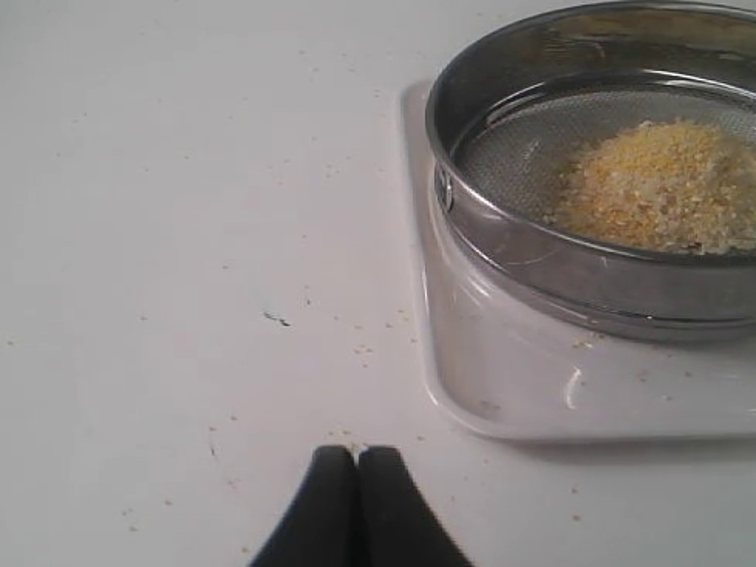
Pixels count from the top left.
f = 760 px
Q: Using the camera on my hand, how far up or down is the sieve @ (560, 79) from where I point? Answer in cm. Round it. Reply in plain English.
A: Should be 4cm up.
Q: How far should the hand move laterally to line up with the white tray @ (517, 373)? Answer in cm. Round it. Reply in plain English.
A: I'd say 7cm right.
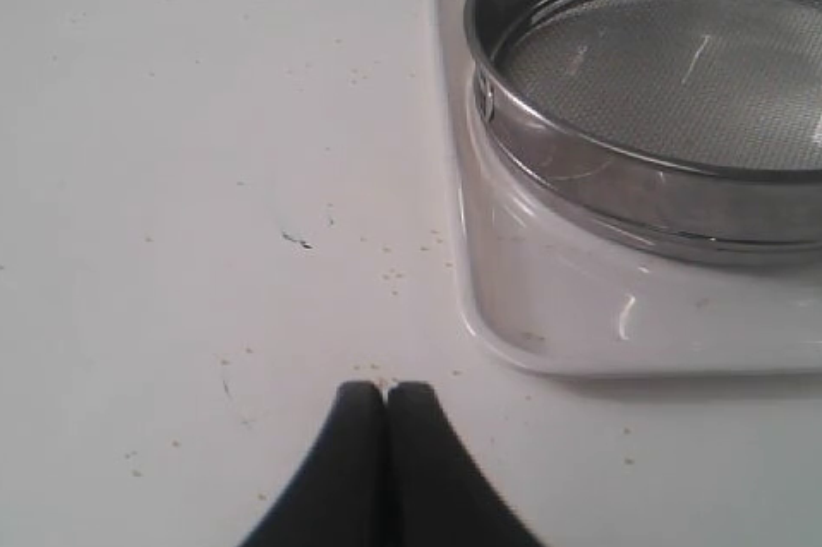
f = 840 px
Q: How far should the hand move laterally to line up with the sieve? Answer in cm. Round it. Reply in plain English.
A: I'd say 15cm right.
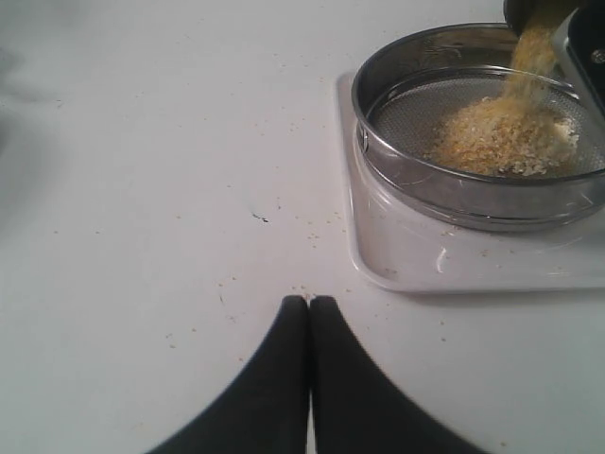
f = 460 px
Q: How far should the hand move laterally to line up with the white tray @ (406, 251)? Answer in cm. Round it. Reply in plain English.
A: I'd say 7cm right.
